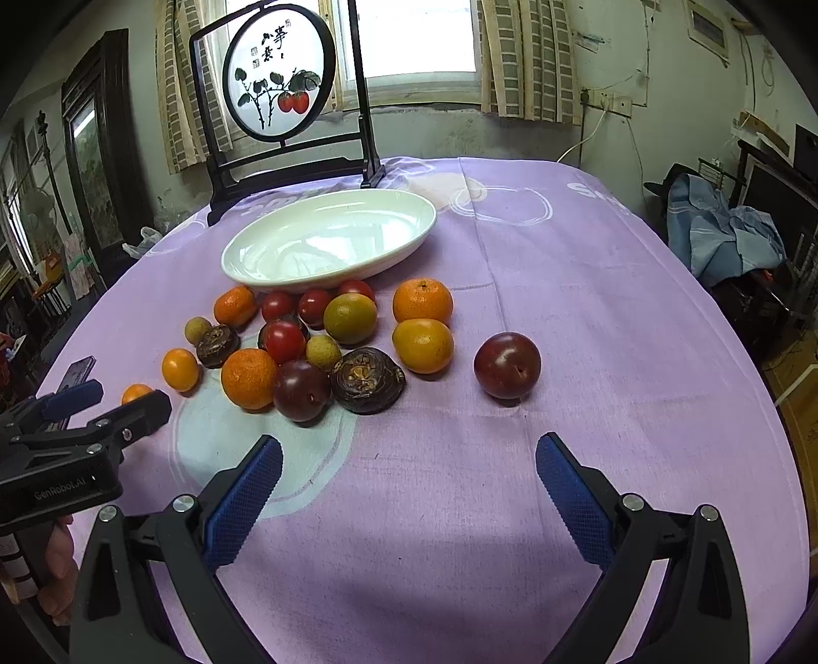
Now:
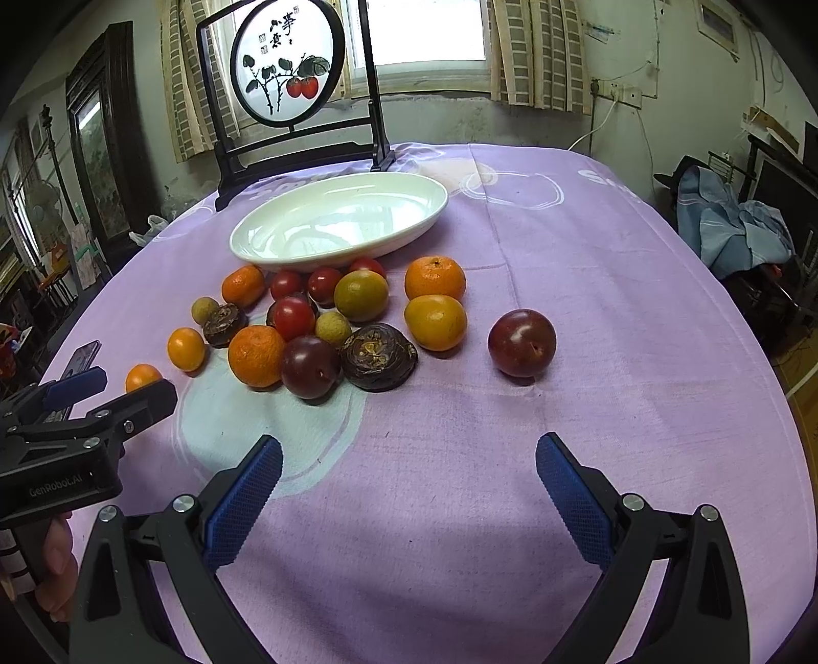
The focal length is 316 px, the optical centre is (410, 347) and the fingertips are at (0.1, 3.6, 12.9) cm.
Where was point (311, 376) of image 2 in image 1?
[302, 400]
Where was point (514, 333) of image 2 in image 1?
[499, 357]
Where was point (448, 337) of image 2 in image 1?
[434, 361]
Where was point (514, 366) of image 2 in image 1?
[499, 388]
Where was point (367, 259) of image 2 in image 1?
[356, 281]
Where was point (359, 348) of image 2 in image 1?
[348, 372]
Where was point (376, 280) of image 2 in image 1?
[364, 303]
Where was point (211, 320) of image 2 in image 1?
[204, 341]
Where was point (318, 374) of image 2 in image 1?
[309, 398]
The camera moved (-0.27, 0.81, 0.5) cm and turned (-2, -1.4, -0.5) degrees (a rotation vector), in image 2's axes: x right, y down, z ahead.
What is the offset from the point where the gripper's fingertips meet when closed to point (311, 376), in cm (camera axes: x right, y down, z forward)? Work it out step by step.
Match in image 1: (302, 400)
Lens distortion: too large to triangulate
Estimated depth ~ 17.5 cm
Right of the camera ~ -5.7 cm
Down from the camera ~ 1.7 cm
From the fingertips = (right, down, depth) - fingertips = (-5.7, 1.7, 17.5) - (0.1, 3.6, 12.9) = (-5.8, -1.9, 4.6) cm
Between the fingers? no
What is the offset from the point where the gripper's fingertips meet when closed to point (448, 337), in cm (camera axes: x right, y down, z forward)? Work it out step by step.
Match in image 1: (434, 361)
Lens distortion: small
Without the rotation = (434, 361) rotated by (2, 1.4, 0.5) degrees = (442, 350)
Shift in y = 350 - 337 = 13 px
Pixels from centre = 350 - 347 = 3 px
Depth = (focal length * move down - pixels from centre * move ahead) / shift = (316 * 0.81 - 3 * 0.5) / 13 = (255.96 - 1.5) / 13 = 254.46 / 13 = 19.6 cm
Right of the camera = (x - centre x) * depth / focal length = (448 - 410) * 19.6 / 316 = 2.4 cm
Down from the camera = (y - centre y) * depth / focal length = (337 - 347) * 19.6 / 316 = -0.6 cm
From the fingertips = (right, down, depth) - fingertips = (2.4, -0.6, 19.6) - (0.1, 3.6, 12.9) = (2.3, -4.2, 6.7) cm
Between the fingers? no
